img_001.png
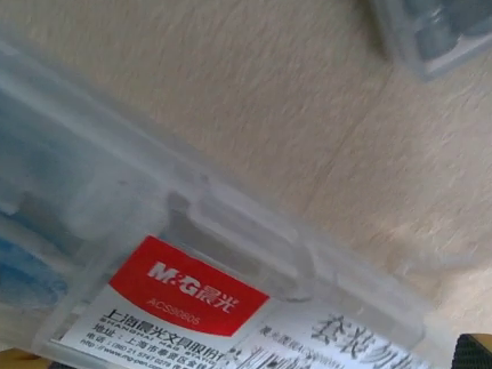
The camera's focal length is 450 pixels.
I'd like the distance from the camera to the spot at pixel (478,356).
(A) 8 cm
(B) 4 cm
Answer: (A)
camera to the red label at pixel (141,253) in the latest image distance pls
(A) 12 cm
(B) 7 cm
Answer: (B)
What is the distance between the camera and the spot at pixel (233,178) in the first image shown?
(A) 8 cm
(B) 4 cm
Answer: (A)
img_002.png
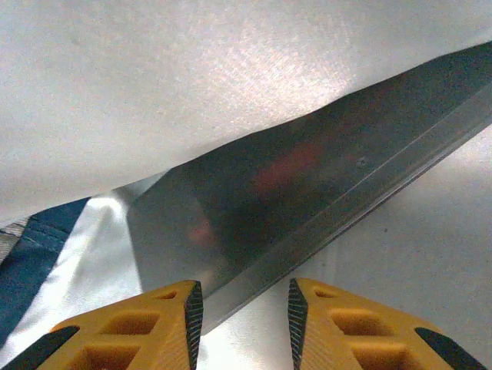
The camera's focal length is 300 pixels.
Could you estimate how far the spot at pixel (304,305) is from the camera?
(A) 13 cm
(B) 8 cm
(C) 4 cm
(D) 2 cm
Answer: (B)
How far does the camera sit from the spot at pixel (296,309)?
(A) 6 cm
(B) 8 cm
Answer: (B)
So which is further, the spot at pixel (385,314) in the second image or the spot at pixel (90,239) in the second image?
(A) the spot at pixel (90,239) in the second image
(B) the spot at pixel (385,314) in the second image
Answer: (A)
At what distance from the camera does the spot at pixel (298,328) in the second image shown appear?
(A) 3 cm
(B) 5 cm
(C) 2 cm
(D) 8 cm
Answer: (D)
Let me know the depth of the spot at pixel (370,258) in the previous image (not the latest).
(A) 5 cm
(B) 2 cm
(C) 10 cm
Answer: (C)
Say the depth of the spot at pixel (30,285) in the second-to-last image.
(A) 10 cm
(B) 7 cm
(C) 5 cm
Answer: (B)
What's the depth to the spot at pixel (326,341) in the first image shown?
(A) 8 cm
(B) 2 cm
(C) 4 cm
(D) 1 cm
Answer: (A)
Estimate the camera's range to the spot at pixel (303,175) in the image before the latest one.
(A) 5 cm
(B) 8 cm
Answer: (B)
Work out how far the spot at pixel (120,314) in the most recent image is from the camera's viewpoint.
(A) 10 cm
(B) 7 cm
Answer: (B)
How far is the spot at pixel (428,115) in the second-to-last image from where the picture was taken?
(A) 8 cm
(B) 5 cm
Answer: (A)
